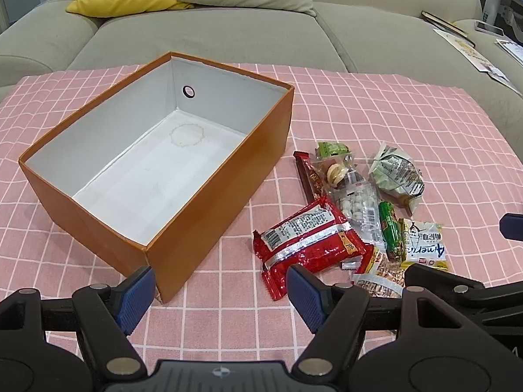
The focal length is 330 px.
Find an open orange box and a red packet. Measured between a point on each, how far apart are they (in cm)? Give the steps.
Open orange box: pixel (232, 181), depth: about 34.5 cm
Red packet: pixel (307, 246), depth: about 34.6 cm
Offset in the image plane: about 10.8 cm
Depth offset = 34.6 - 34.5 = 0.1 cm
Total distance = sqrt(offset in the image plane^2 + depth offset^2) = sqrt(10.8^2 + 0.1^2) = 10.8 cm
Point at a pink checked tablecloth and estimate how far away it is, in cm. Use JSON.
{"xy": [1, 234], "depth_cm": 38.5}
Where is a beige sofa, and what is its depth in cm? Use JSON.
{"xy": [219, 28], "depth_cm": 79.7}
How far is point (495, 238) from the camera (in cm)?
37.3
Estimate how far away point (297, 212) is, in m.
0.389
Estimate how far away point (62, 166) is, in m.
0.390
